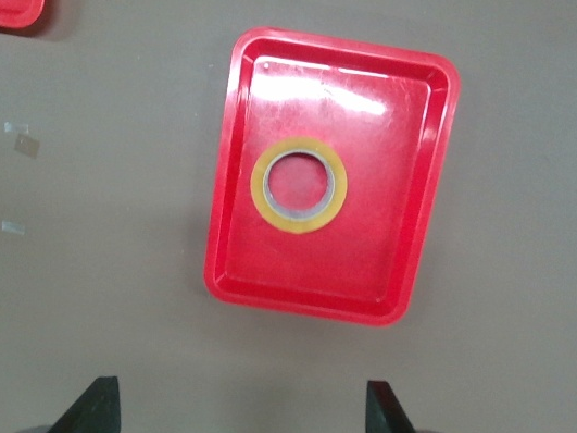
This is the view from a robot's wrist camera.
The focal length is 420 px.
Question: Can you estimate how wide the tray @ <379, 258> actually is in meters? A rough figure will do. Leave out the unit.
Answer: 0.27

Question: how far away is the tray @ <379, 258> from the camera in this shot
[meters] A rough figure will do. Leave out the unit.
Answer: 0.55

